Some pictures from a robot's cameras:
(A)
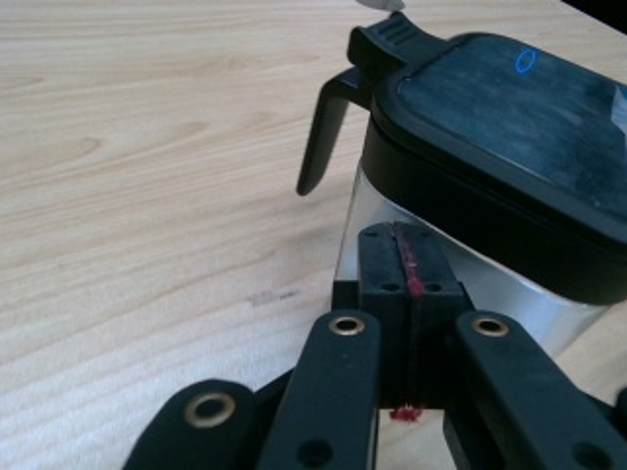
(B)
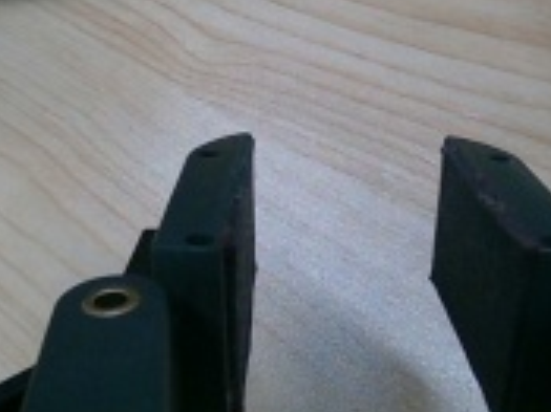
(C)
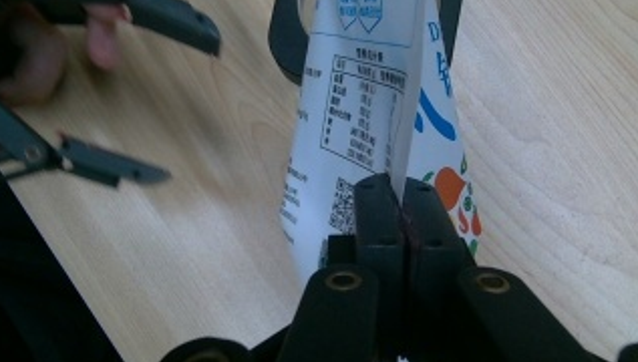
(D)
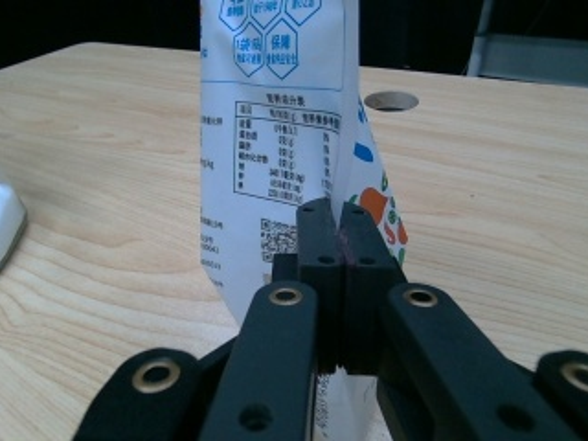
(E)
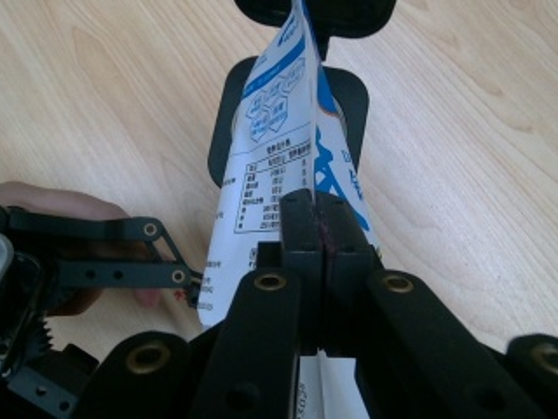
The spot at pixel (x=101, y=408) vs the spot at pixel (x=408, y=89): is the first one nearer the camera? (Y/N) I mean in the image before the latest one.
Y
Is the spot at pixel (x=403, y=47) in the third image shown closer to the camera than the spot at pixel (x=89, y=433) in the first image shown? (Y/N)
Y
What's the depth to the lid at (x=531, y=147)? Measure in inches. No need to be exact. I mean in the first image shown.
4 inches
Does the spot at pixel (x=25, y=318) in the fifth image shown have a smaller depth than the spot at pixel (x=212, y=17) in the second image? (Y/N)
Y
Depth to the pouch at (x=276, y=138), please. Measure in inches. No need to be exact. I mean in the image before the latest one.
5 inches
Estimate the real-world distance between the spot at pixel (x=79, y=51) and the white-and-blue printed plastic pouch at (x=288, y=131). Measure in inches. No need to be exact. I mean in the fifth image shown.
10 inches
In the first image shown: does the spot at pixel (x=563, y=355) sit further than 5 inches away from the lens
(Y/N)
Y
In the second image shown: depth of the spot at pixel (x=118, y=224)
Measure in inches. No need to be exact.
6 inches
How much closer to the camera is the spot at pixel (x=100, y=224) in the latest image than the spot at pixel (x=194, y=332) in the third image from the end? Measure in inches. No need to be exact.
4 inches
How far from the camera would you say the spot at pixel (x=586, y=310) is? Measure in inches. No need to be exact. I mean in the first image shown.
4 inches
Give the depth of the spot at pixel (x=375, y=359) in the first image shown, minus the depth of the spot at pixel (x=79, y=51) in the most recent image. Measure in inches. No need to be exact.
-9 inches
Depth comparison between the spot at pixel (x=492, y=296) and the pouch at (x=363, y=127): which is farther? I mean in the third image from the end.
the pouch at (x=363, y=127)
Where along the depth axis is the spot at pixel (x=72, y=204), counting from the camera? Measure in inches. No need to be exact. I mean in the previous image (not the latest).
11 inches
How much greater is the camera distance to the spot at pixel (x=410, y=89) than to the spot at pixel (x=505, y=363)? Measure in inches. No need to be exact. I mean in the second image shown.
3 inches
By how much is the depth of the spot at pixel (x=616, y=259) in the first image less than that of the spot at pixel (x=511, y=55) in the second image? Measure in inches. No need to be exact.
3 inches
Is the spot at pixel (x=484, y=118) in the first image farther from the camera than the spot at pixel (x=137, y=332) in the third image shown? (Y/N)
N
